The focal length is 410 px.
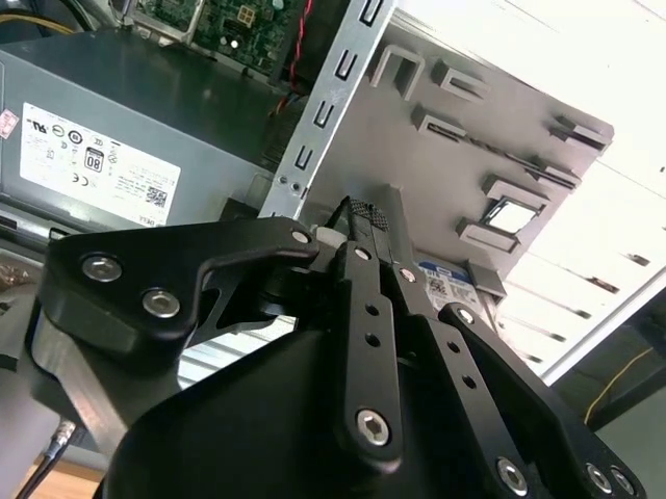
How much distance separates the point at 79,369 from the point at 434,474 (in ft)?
0.209

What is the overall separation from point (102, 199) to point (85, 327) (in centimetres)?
17.5

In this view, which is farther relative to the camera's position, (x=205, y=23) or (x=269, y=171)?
(x=205, y=23)

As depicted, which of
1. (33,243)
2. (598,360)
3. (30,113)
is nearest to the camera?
(30,113)

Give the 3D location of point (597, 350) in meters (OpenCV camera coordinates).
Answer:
(1.049, 0.412, 1.607)

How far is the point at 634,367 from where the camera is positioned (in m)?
1.646

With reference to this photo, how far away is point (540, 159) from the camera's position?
1.150 feet

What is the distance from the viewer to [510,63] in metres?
0.320

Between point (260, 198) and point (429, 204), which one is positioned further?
point (429, 204)

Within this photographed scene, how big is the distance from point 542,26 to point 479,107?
0.071 m

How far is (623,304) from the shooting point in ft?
1.449

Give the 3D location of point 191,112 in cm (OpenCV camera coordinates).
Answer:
(-7.5, -7.2, 22.1)

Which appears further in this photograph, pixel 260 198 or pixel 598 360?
pixel 598 360

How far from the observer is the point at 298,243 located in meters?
0.113

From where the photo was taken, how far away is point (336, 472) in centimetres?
6.2

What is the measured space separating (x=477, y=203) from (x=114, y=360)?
35.5 centimetres

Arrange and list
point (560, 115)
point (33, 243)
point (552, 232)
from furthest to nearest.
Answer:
point (552, 232), point (560, 115), point (33, 243)

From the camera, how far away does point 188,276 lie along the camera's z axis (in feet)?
0.270

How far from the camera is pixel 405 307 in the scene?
0.113 metres

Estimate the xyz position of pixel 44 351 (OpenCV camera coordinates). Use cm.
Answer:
(-5.5, 2.0, 7.7)

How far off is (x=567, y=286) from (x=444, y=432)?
42.0 cm

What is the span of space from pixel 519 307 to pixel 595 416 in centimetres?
177.8

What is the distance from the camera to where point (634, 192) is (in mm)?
374
